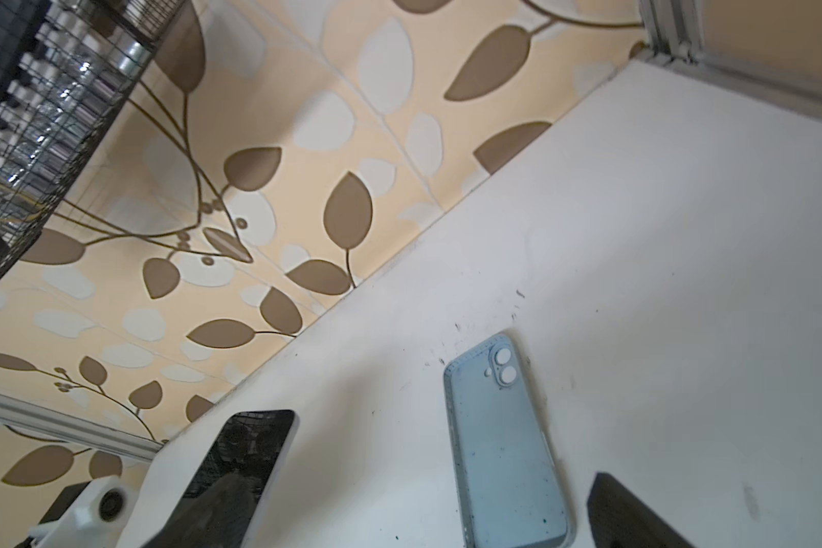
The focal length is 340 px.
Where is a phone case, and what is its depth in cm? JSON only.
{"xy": [517, 525], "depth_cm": 22.4}
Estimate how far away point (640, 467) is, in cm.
20.0
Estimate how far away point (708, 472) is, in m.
0.18
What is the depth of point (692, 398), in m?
0.20
